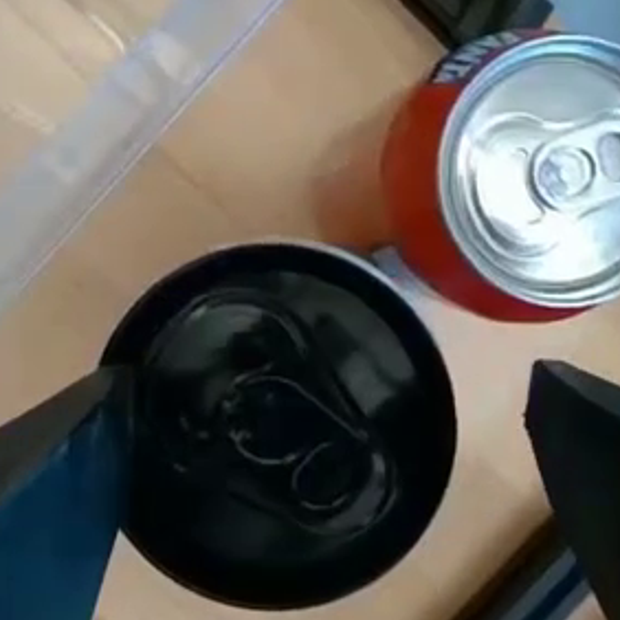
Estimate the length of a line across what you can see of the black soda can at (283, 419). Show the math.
Real span ≈ 5.7 cm
Edge pixels: (263, 244), (305, 608)
Span in pixels = sqrt((305 - 263)^2 + (608 - 244)^2) = 366 px
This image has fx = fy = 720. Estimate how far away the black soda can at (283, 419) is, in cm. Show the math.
Depth = focal length * real span / span in pixels = 720 * 5.7 / 366 = 11.2 cm
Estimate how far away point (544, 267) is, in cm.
14.2
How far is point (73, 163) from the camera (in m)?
0.251
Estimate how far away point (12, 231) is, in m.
0.251
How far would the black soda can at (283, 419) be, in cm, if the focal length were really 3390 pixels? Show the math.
Depth = focal length * real span / span in pixels = 3390 * 5.7 / 366 = 52.8 cm
